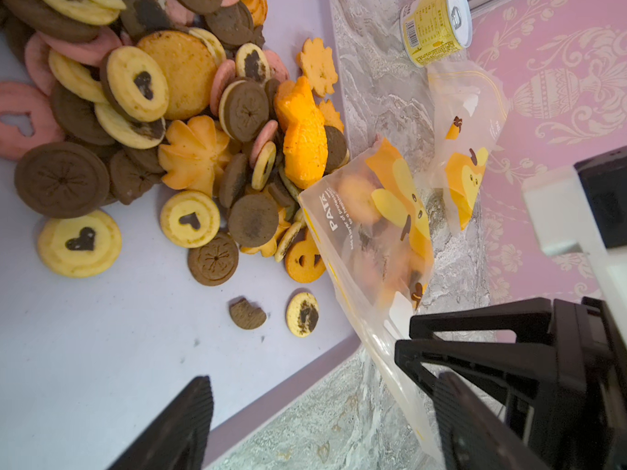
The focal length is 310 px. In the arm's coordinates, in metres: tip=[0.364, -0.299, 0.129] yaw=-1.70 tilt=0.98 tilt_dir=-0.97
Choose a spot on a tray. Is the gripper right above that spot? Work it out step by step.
Tray: pixel (38, 363)
Where the gripper would land: (177, 329)
Offset right in the image ≈ -0.056 m
Offset up in the image ≈ -0.003 m
Image right, in the arm's axes = (cos(yaw), sin(yaw)) = (cos(-1.70), sin(-1.70)) = (-0.129, -0.992)
Image up, in the arm's axes = (-sin(yaw), cos(yaw)) = (0.992, -0.129)
Move = offset right * image right + offset up * image up = -0.056 * (-0.129, -0.992) + (-0.003) * (0.992, -0.129) = (0.004, 0.056) m
Goal = tip + move = (0.364, -0.299) + (0.004, 0.056) = (0.368, -0.243) m
Distance to move = sqrt(0.004^2 + 0.056^2) = 0.056 m
Lined up (within 0.02 m)? 0.056 >= 0.02, so no
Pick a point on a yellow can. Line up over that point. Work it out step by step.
Yellow can: pixel (437, 19)
Where the gripper would land: (177, 329)
Offset right in the image ≈ 0.261 m
Offset up in the image ≈ 0.291 m
Image right, in the arm's axes = (cos(yaw), sin(yaw)) = (cos(-1.70), sin(-1.70)) = (-0.129, -0.992)
Image up, in the arm's axes = (-sin(yaw), cos(yaw)) = (0.992, -0.129)
Move = offset right * image right + offset up * image up = 0.261 * (-0.129, -0.992) + 0.291 * (0.992, -0.129) = (0.255, -0.296) m
Goal = tip + move = (0.364, -0.299) + (0.255, -0.296) = (0.619, -0.595) m
Distance to move = sqrt(0.255^2 + (-0.296)^2) = 0.391 m
Lined up before the move (within 0.02 m)? 0.391 >= 0.02, so no
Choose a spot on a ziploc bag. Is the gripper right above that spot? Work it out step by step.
Ziploc bag: pixel (471, 103)
Where the gripper would land: (177, 329)
Offset right in the image ≈ 0.327 m
Offset up in the image ≈ 0.214 m
Image right, in the arm's axes = (cos(yaw), sin(yaw)) = (cos(-1.70), sin(-1.70)) = (-0.129, -0.992)
Image up, in the arm's axes = (-sin(yaw), cos(yaw)) = (0.992, -0.129)
Move = offset right * image right + offset up * image up = 0.327 * (-0.129, -0.992) + 0.214 * (0.992, -0.129) = (0.170, -0.352) m
Goal = tip + move = (0.364, -0.299) + (0.170, -0.352) = (0.534, -0.651) m
Distance to move = sqrt(0.170^2 + (-0.352)^2) = 0.391 m
Lined up (within 0.02 m)? 0.391 >= 0.02, so no
